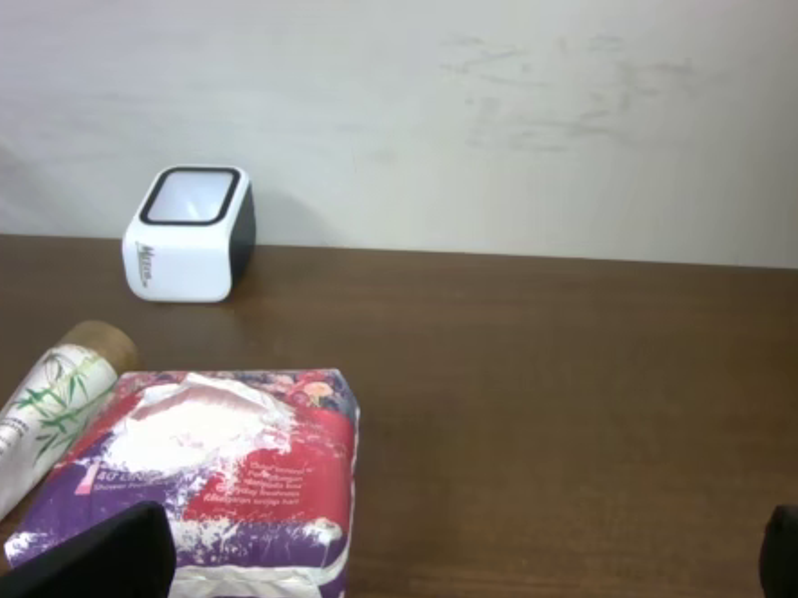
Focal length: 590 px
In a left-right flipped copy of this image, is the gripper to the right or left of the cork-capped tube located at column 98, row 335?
Left
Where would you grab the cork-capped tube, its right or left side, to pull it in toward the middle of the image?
Right
